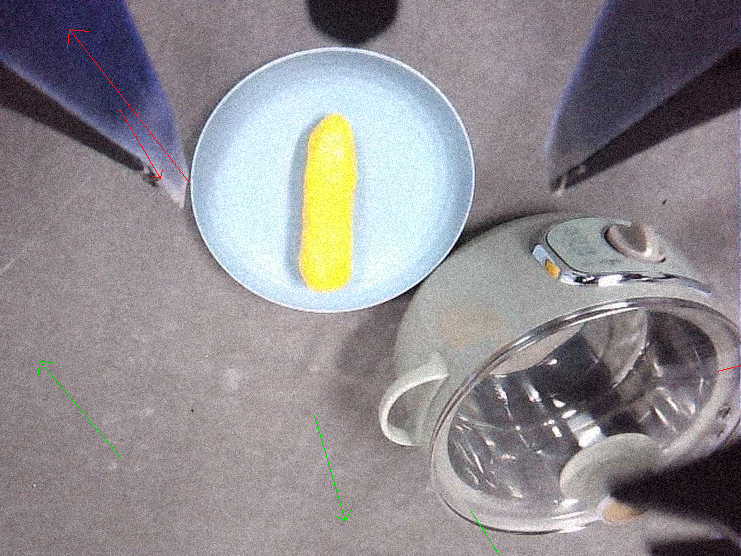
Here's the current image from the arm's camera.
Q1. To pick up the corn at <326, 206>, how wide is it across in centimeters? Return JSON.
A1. {"answer_cm": 3.5}

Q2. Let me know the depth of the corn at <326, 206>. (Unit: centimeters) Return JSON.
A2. {"answer_cm": 35.8}

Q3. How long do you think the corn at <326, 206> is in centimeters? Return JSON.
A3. {"answer_cm": 12.8}

